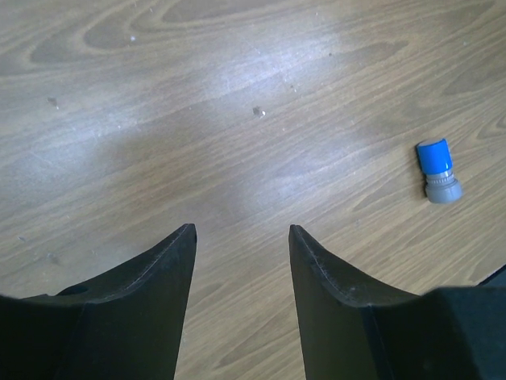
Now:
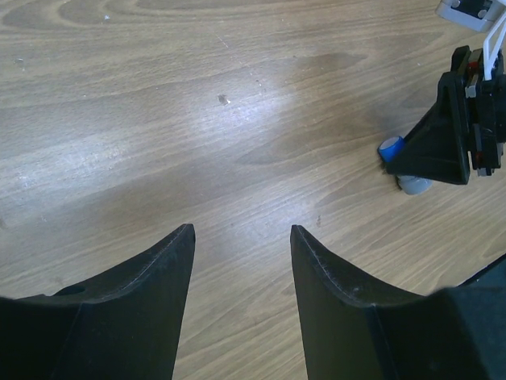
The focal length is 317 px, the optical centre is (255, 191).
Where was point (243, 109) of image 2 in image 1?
[279, 119]
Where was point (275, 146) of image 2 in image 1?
[312, 154]
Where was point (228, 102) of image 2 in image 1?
[263, 113]
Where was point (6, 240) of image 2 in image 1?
[64, 275]
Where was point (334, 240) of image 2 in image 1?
[372, 241]
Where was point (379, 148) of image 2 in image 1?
[419, 143]
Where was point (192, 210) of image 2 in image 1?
[234, 229]
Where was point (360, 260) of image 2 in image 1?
[398, 258]
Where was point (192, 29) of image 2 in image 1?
[222, 38]
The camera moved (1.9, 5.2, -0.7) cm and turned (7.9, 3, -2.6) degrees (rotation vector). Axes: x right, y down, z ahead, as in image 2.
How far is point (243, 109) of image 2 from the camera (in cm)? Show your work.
In image 1: (279, 119)
Lens distortion: small
With the camera's turn undone = (279, 119) rotated by (-7.9, -3, 2.6) degrees = (264, 165)
Disparity in y = 165 - 109 = 56 px
Pixels from centre = 165 - 191 = -26 px
Depth = (focal length × move down - pixels from centre × move ahead) / disparity = (317 × 5.2 - (-26) × (-0.7)) / 56 = (1648.4 - 18.2) / 56 = 1630.2 / 56 = 29.1 cm
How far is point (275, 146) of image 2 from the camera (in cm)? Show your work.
In image 1: (312, 154)
Lens distortion: small
With the camera's turn undone = (312, 154) rotated by (-7.9, -3, 2.6) degrees = (295, 200)
Disparity in y = 200 - 146 = 54 px
Pixels from centre = 200 - 191 = 9 px
Depth = (focal length × move down - pixels from centre × move ahead) / disparity = (317 × 5.2 - 9 × (-0.7)) / 54 = (1648.4 - (-6.3)) / 54 = 1654.7 / 54 = 30.6 cm
